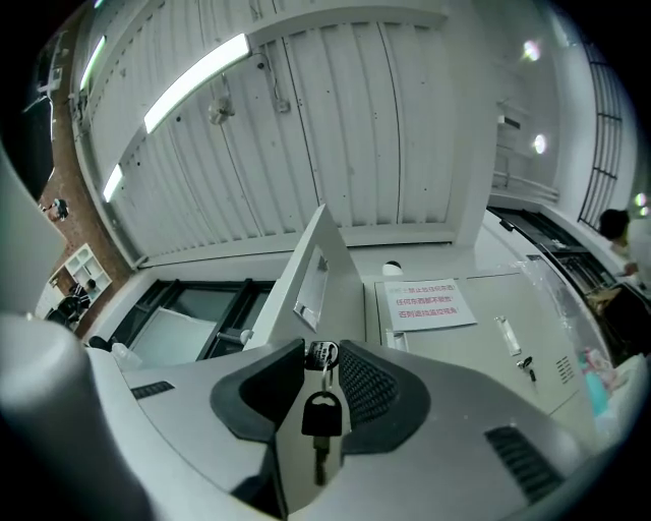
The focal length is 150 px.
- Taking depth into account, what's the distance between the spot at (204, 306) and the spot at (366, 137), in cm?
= 248.6
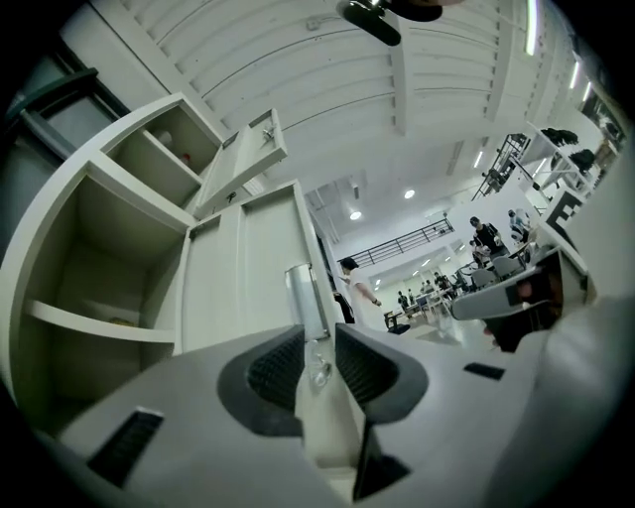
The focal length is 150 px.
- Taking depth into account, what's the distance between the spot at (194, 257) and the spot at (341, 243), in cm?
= 712.1
